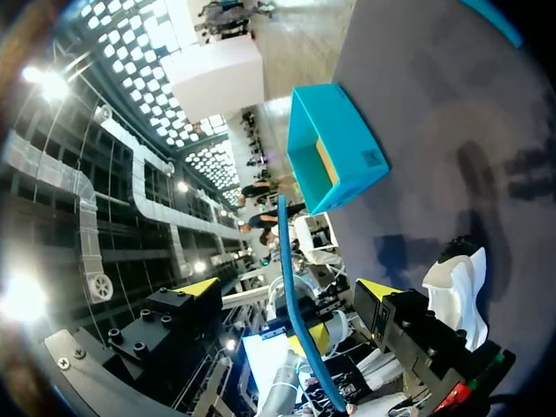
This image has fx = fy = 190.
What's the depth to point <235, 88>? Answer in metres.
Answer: It's 4.521 m away.
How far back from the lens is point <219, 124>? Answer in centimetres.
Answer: The depth is 650.8 cm.
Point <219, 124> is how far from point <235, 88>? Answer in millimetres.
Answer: About 2249 mm, straight-line.
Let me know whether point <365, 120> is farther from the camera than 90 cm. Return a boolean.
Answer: False
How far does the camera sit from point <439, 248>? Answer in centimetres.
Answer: Roughly 26.4 cm.
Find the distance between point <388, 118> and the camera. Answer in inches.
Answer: It's roughly 12.5 in from the lens.
